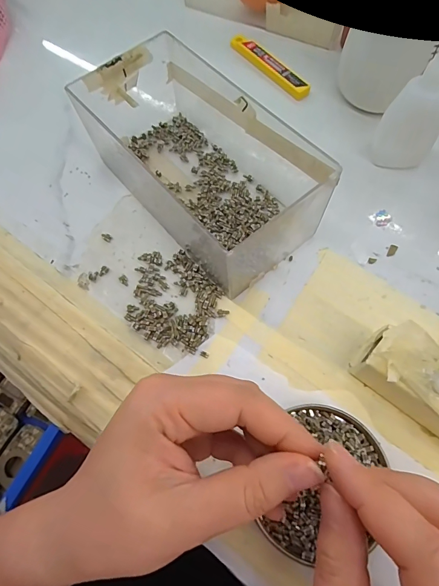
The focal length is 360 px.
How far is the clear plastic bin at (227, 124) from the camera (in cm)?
26.6
